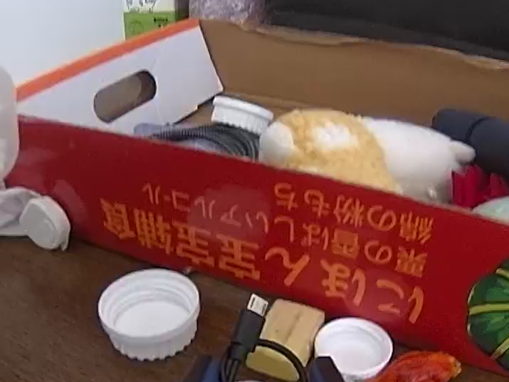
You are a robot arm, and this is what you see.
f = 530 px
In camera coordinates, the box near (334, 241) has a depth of 20 cm.
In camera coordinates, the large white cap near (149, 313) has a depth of 21 cm.
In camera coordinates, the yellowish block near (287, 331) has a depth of 21 cm.
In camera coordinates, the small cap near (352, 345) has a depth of 20 cm.
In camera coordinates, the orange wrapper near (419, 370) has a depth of 19 cm.
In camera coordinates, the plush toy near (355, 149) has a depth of 24 cm.
